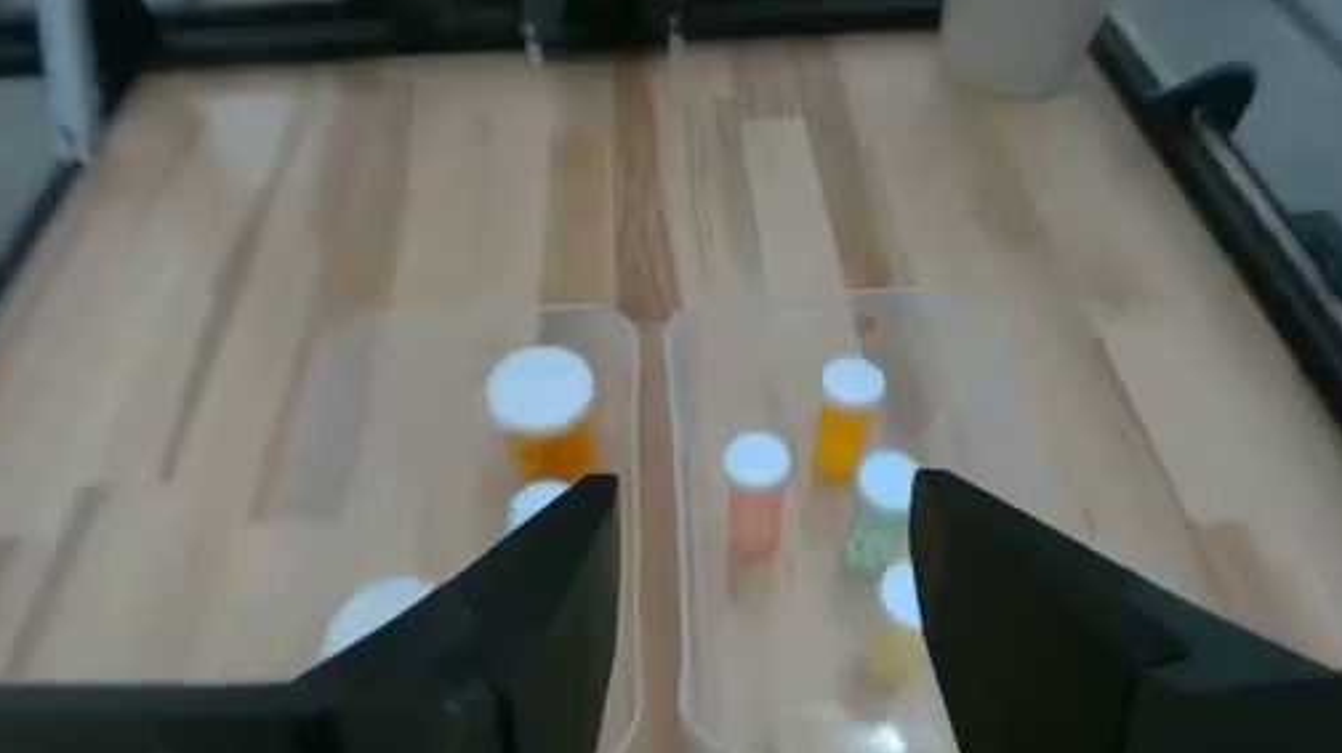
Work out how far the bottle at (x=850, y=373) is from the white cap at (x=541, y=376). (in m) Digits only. 0.130
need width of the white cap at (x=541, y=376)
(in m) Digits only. 0.044
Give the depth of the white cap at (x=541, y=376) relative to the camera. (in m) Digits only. 0.360
